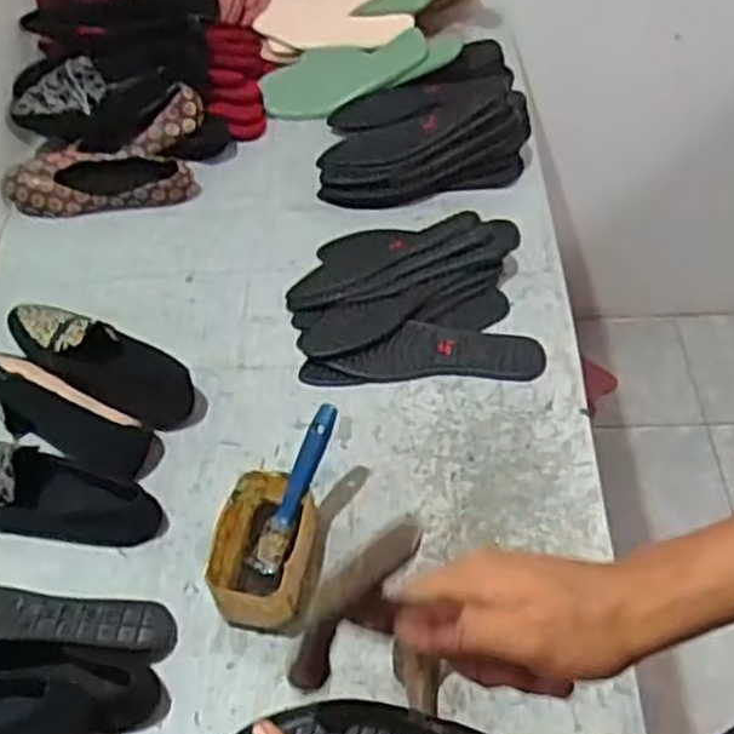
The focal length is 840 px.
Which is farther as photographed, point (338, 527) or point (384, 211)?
point (384, 211)

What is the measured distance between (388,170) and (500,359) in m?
0.308

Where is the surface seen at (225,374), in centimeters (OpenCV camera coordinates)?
(-15.5, 0.9, 92.7)

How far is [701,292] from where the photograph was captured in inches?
81.07

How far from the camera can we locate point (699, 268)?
2061 millimetres

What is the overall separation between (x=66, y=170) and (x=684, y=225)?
1.479m

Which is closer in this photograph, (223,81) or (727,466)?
(223,81)

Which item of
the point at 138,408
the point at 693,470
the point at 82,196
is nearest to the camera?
the point at 138,408

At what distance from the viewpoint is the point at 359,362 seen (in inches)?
35.67

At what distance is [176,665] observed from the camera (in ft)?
2.339

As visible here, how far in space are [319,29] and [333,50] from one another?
0.047m

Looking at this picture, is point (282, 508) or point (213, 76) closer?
point (282, 508)

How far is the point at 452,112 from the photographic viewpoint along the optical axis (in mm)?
1207

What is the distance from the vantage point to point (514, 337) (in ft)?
3.025

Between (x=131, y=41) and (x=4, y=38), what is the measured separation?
17.9 cm

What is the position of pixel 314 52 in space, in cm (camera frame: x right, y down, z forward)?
(-7.8, -46.6, 129.3)

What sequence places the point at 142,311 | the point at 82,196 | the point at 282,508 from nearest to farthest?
the point at 282,508, the point at 142,311, the point at 82,196

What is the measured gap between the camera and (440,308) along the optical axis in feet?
3.127

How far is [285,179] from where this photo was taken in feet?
3.746

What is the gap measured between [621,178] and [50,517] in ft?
5.184

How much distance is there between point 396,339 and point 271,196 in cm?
32.5

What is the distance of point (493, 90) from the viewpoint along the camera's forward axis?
1245 millimetres

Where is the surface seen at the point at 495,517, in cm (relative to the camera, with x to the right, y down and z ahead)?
(12.1, 14.2, 78.3)
